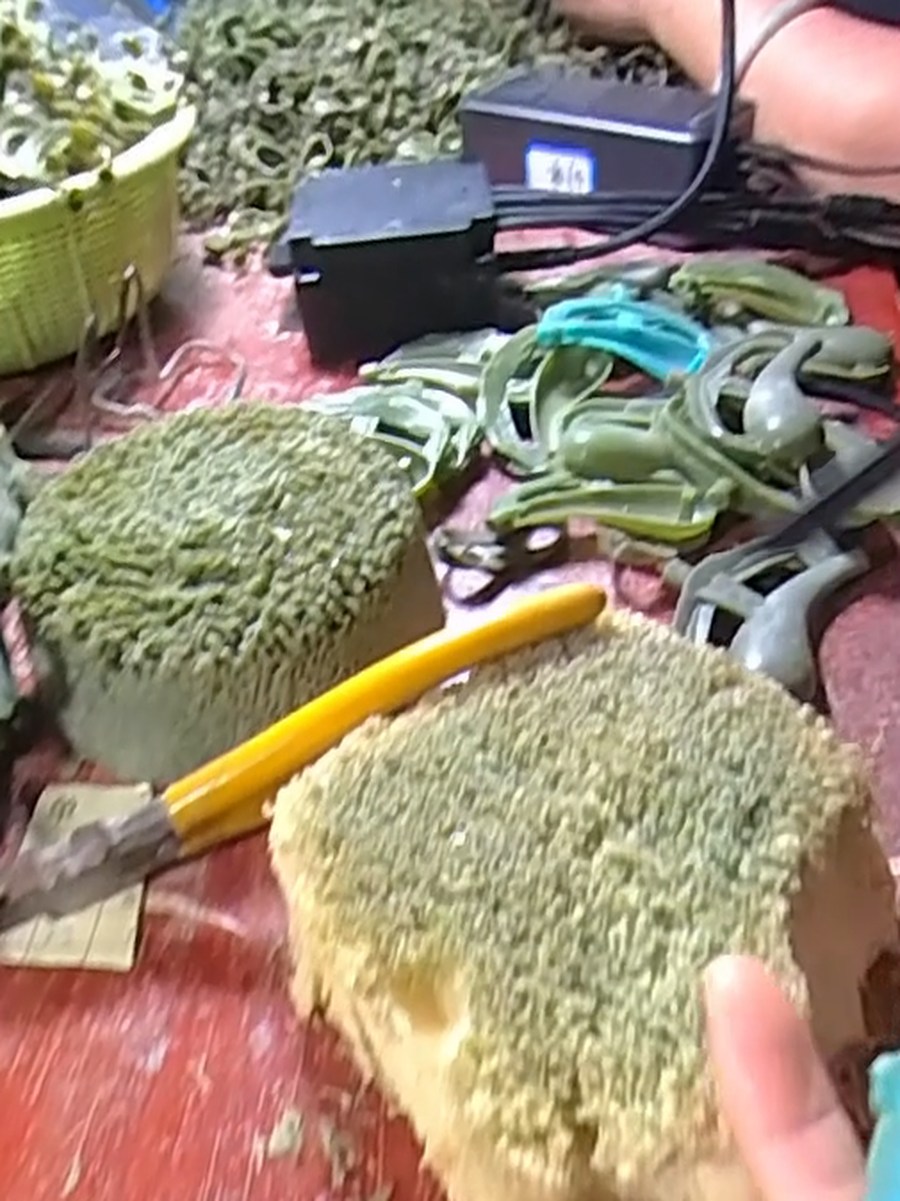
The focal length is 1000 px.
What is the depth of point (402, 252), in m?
0.379
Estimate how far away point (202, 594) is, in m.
0.243
